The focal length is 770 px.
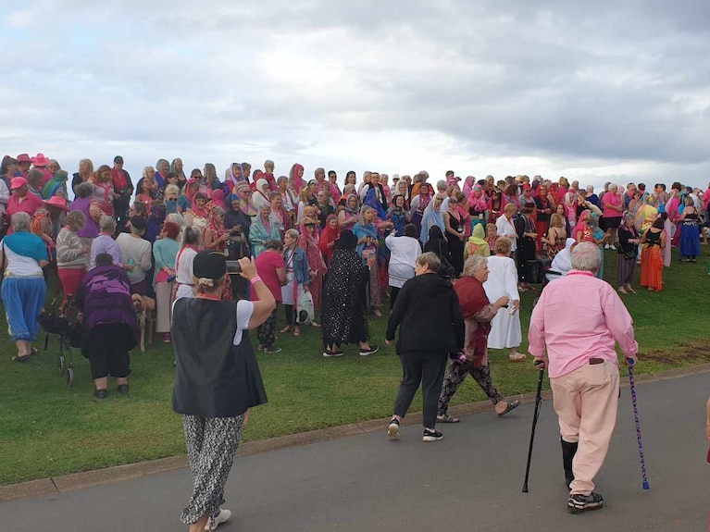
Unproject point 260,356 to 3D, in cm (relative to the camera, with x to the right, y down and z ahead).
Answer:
(-139, 133, 1133)

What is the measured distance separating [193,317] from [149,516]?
1.74 m

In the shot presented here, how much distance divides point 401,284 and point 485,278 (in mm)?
5151

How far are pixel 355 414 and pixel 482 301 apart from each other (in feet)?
6.18

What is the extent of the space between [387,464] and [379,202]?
9851mm

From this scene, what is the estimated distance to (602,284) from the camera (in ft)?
19.0

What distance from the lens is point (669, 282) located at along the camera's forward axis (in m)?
19.9

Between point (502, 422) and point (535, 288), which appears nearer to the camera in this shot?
point (502, 422)

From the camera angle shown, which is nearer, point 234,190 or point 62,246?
point 62,246

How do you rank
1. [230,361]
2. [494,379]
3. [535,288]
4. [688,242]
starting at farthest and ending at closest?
[688,242] > [535,288] > [494,379] > [230,361]

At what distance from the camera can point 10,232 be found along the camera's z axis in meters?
11.3

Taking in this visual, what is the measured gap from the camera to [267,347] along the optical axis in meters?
11.6

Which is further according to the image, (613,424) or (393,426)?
(393,426)

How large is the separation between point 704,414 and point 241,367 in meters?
5.88

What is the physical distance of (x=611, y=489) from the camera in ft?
20.3

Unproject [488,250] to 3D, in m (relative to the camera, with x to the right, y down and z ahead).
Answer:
(2.25, -0.27, 12.94)

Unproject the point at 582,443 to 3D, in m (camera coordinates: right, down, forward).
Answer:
(1.72, 1.34, 5.78)

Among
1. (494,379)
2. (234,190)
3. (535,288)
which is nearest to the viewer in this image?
(494,379)

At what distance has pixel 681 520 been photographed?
218 inches

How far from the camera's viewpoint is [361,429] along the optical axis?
26.2ft

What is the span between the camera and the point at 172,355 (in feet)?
36.5

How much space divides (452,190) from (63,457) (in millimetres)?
11108

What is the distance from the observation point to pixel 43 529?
5.55 meters
